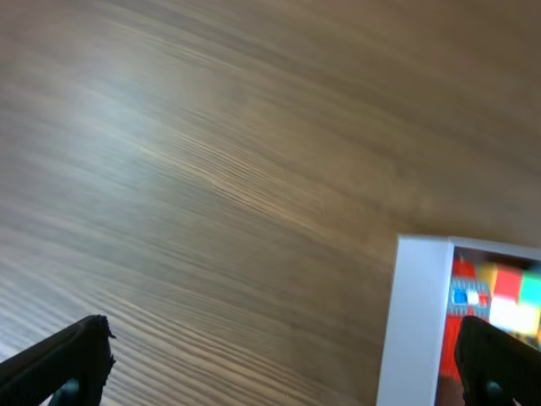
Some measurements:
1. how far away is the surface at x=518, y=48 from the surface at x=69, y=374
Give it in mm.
479
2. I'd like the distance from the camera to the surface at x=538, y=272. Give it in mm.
324
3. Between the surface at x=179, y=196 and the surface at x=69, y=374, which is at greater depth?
surface at x=179, y=196
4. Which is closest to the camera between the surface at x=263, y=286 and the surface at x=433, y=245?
surface at x=433, y=245
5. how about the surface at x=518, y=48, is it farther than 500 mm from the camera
nope
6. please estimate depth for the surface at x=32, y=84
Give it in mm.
337
